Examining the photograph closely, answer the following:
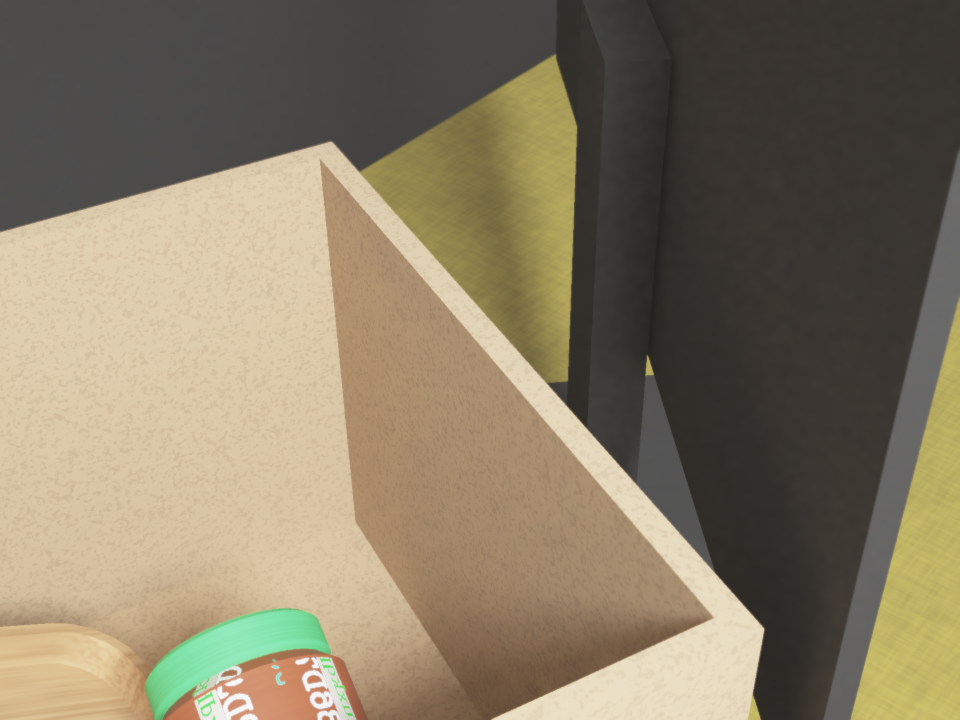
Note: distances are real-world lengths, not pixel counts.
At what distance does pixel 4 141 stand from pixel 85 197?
99 mm

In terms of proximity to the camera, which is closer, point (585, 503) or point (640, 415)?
point (585, 503)

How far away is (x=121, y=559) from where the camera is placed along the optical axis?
655mm

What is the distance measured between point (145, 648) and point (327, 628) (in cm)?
8.6

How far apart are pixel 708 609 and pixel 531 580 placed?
0.129 metres

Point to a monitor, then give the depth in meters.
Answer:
(767, 292), 0.420 meters

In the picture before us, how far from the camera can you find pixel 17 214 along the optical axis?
1.112 meters

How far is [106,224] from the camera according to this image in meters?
0.550

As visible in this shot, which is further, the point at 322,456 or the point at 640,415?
the point at 322,456

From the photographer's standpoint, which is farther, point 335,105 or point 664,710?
point 335,105

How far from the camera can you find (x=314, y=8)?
128.0 centimetres

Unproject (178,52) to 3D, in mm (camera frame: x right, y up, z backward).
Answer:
(-254, 259, -1175)

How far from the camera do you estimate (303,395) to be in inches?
25.67

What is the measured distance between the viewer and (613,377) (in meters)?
0.613

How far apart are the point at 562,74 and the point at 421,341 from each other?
321 millimetres

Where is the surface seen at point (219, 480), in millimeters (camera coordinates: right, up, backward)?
(-123, -57, -657)

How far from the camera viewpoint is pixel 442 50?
1454 millimetres

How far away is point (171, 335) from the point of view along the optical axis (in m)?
0.596
